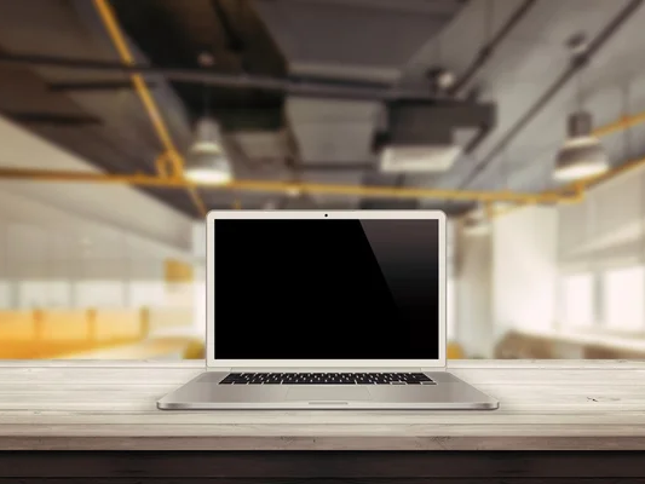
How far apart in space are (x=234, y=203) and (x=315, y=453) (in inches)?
249

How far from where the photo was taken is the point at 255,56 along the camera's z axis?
347 cm

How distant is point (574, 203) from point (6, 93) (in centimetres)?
665

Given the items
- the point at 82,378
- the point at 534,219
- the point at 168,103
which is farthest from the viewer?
the point at 534,219

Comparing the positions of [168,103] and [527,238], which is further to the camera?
[527,238]

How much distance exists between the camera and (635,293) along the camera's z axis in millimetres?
5605

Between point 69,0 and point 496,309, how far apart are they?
7.85 meters

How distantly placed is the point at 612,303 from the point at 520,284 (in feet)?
8.61

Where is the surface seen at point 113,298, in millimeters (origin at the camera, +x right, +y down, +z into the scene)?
(-2401, 645, 5979)

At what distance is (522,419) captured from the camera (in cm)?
72

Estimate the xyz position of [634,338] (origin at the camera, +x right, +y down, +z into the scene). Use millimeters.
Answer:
(3315, 1021, 5473)

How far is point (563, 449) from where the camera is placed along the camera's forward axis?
70cm

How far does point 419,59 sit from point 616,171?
3.21 m

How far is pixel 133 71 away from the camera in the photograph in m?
3.21

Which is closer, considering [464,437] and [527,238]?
[464,437]

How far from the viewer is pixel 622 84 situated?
12.5 feet

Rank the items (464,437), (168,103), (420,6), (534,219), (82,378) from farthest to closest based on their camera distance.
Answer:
(534,219)
(168,103)
(420,6)
(82,378)
(464,437)

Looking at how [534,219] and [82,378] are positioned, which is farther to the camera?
[534,219]

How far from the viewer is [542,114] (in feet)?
14.2

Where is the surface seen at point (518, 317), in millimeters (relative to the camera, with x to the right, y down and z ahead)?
(3254, 1255, 8575)

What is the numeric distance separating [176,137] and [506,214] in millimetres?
6079

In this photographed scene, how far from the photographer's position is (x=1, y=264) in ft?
15.0

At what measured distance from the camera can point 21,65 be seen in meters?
3.76
